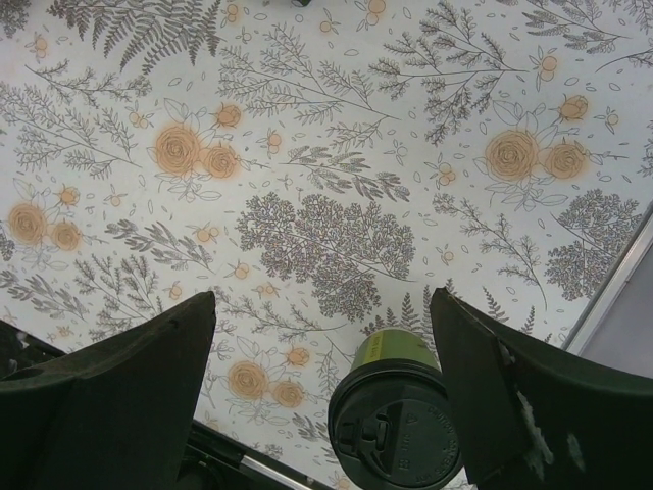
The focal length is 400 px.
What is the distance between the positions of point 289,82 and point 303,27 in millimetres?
44

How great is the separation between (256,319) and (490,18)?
311 millimetres

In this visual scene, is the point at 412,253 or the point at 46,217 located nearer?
the point at 412,253

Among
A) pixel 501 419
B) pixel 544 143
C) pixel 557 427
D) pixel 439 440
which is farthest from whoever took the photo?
pixel 544 143

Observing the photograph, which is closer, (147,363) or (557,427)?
(557,427)

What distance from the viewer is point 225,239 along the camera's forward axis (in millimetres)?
358

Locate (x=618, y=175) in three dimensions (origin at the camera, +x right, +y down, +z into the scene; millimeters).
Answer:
(226, -58, 307)

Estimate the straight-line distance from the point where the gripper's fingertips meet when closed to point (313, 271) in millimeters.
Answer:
203

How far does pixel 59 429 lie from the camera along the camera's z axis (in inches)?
2.51

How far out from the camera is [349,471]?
0.805ft

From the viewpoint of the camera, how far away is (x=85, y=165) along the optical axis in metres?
0.365

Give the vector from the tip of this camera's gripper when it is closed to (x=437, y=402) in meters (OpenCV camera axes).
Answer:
(0.066, 0.071, 0.085)

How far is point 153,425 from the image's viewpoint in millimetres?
98

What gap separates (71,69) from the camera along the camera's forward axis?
1.153 feet

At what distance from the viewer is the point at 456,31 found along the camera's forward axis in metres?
0.305

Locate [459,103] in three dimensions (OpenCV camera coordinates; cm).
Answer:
(10.4, -11.5, 31.4)

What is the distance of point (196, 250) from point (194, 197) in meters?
0.048

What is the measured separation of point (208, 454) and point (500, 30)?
0.456 meters

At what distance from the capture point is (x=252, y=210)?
1.151 ft

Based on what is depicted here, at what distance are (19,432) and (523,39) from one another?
362 millimetres

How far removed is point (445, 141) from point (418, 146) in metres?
0.021

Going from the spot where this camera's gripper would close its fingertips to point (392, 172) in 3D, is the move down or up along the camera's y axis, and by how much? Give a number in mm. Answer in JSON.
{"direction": "up", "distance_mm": 83}

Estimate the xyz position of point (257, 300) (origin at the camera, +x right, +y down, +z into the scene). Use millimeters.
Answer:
(-63, 46, 364)

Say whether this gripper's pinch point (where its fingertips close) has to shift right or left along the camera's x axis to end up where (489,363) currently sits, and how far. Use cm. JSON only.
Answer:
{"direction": "right", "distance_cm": 4.1}

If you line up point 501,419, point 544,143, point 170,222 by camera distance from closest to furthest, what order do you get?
point 501,419, point 544,143, point 170,222

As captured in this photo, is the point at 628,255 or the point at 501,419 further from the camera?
the point at 628,255

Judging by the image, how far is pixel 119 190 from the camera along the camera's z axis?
36.4 cm
